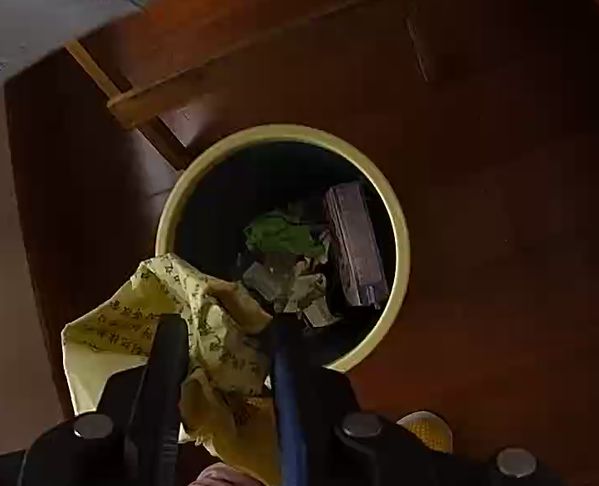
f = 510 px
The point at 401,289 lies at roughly 40.6 cm from the camera.
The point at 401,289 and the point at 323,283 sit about 19.2 cm from each other.
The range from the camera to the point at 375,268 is 53.5 cm.
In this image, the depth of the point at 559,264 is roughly 58.4 cm.
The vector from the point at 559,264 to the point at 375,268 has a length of 25.3 cm.
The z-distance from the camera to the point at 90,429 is 7.8 cm.
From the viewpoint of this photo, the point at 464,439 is 60.9 cm away.
